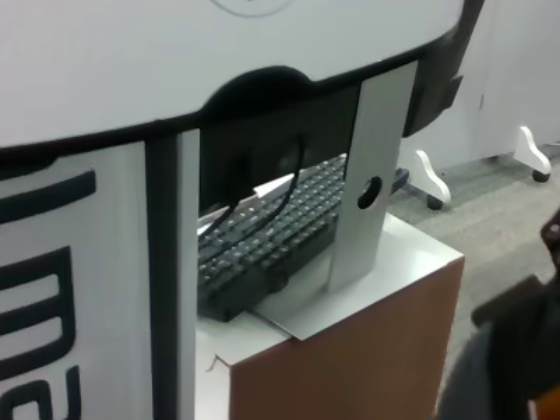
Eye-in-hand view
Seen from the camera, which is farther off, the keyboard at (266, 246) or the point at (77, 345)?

The keyboard at (266, 246) is the farther one.

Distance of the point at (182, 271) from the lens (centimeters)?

Estimated at 45.4 cm.

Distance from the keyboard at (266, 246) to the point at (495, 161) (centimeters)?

Looks like 165.4 cm.

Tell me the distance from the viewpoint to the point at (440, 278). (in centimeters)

Somewhere near 99.5 cm.

